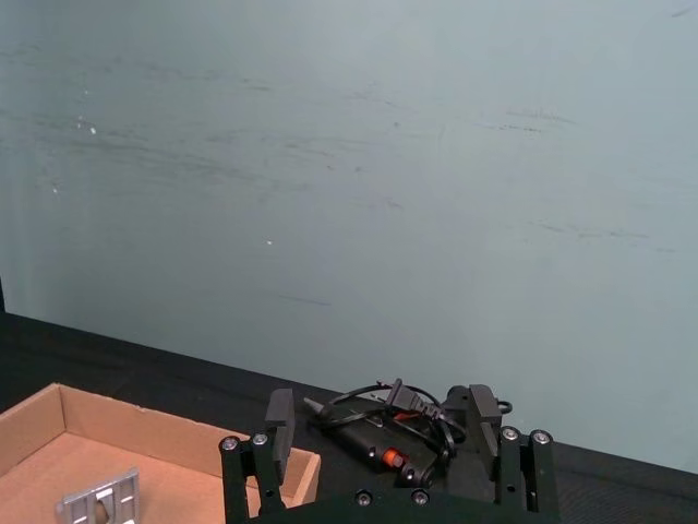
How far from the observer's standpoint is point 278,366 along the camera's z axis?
2.541ft

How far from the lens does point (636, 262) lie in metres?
0.609

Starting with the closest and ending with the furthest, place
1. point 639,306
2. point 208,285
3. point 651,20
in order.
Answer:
point 651,20
point 639,306
point 208,285

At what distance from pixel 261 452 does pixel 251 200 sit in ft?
1.971

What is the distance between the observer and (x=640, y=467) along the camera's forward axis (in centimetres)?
36.2

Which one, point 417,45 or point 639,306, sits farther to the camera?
point 639,306

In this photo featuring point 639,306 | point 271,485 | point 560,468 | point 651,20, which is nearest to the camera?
point 271,485

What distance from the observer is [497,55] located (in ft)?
1.874

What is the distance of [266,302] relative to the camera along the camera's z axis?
744mm

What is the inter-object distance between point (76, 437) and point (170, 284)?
1.586 ft

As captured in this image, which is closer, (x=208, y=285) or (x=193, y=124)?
(x=193, y=124)

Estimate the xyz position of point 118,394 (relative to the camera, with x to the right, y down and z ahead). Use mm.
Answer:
(-197, 113, 366)

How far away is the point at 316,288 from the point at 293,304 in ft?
0.168

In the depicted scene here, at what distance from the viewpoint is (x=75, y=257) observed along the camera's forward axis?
79.6 cm

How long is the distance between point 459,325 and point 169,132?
56.2 centimetres

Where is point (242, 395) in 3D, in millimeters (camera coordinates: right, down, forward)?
(-95, 120, 386)

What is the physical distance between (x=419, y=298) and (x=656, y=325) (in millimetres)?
348

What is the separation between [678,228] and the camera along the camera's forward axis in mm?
585

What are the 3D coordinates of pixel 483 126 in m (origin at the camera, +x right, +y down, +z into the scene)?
(0.190, -0.191, 0.599)

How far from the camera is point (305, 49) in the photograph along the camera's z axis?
2.023 feet

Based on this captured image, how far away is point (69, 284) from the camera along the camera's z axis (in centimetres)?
81.8

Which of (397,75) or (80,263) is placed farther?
(80,263)

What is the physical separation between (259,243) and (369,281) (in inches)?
7.61
